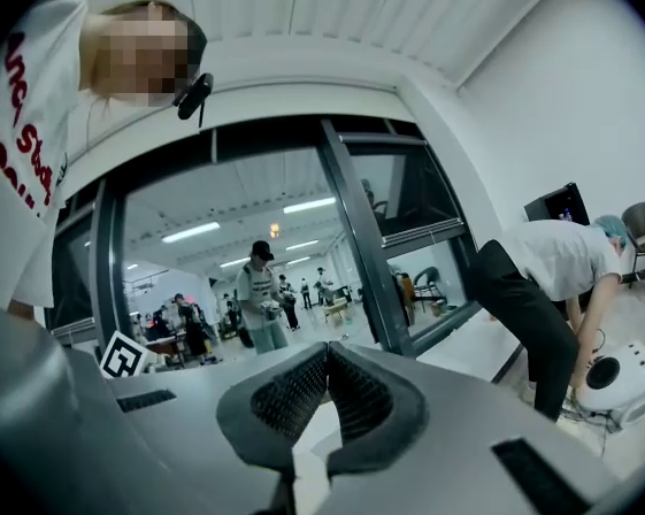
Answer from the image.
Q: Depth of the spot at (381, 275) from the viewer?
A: 937 millimeters
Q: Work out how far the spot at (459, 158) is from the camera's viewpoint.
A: 1132 millimeters
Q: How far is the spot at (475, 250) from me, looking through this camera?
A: 1210 millimeters
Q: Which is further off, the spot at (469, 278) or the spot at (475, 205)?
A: the spot at (469, 278)
